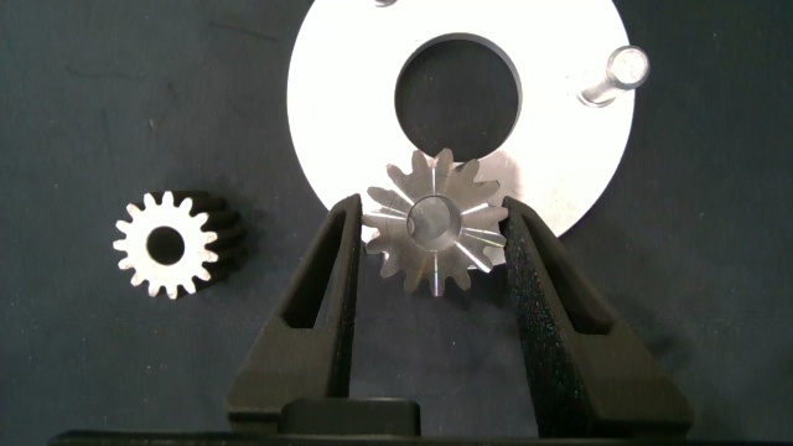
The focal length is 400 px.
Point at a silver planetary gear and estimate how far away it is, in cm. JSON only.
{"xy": [436, 221], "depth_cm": 11.9}
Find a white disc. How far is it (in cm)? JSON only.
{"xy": [554, 37], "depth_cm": 15.4}
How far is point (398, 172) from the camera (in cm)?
11.9
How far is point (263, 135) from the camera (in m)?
0.171
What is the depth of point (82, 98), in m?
0.173
